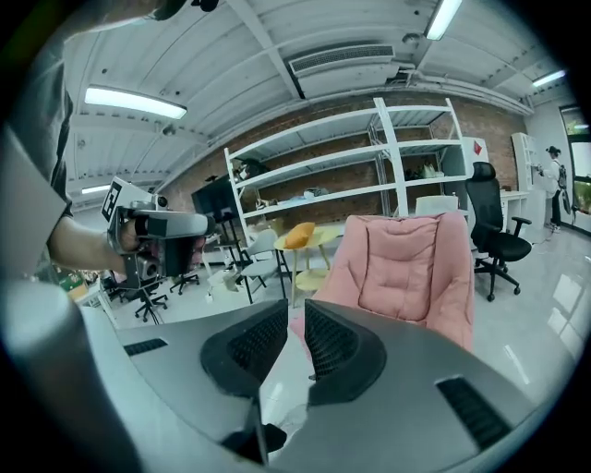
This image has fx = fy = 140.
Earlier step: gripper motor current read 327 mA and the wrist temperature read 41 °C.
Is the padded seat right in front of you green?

No, the padded seat is pink.

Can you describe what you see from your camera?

A gripper points toward a pink padded chair in a bright room with white shelves against a brick wall, a yellow table, office chairs, another handheld device on the left and a person in the background at right.

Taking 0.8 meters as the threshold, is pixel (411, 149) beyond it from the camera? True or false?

true

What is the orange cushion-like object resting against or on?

A chair beside the yellow table

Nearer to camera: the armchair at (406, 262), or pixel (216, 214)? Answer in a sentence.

The armchair at (406, 262) is closest.

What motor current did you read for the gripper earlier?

The gripper motor current was 327 mA.

